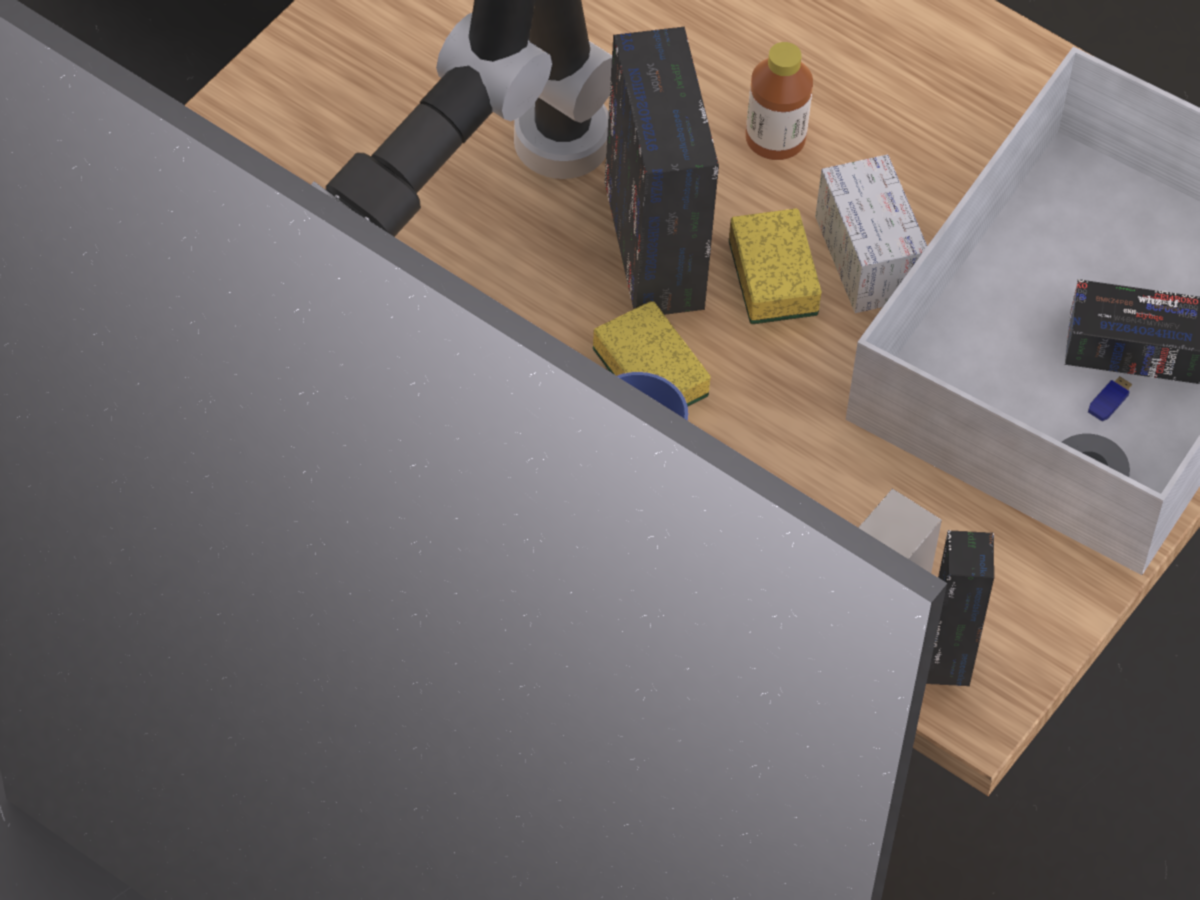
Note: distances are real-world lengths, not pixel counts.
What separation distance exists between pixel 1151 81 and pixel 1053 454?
61.84 inches

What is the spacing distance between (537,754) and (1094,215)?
78.0cm

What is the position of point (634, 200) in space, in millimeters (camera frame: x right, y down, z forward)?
(31, -221, 3402)

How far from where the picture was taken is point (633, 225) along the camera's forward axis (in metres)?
3.43

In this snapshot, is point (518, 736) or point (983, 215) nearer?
point (518, 736)

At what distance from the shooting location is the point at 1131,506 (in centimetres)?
329.0

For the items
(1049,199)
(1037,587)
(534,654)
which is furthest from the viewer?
(1049,199)

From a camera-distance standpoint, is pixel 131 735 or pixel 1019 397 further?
pixel 131 735

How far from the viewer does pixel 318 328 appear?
9.653ft

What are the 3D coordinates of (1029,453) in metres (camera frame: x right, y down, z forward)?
(0.371, 0.003, 3.317)

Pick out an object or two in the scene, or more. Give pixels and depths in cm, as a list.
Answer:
- bottle (779, 104): 353.2 cm

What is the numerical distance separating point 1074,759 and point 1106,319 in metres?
0.91

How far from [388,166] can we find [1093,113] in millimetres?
705

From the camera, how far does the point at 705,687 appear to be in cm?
295.2

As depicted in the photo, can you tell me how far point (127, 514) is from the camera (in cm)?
341.7

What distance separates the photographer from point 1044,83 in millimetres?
3664

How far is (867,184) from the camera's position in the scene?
349.5 centimetres

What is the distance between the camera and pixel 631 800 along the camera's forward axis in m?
3.17
